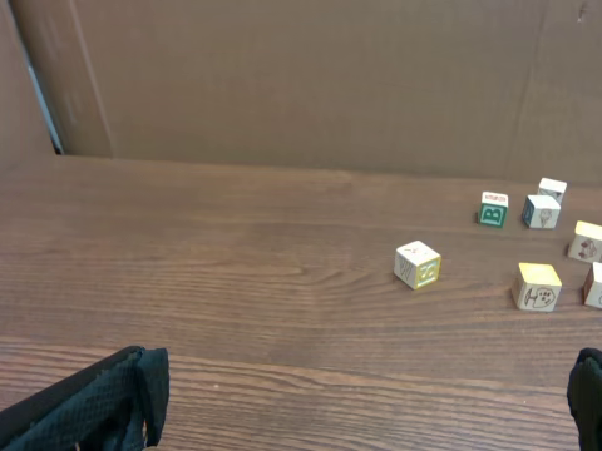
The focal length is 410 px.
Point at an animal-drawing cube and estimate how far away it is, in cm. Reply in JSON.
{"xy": [536, 287], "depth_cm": 34.9}
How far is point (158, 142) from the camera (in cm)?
67.3
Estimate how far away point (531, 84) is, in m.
0.543
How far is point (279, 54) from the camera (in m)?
0.573
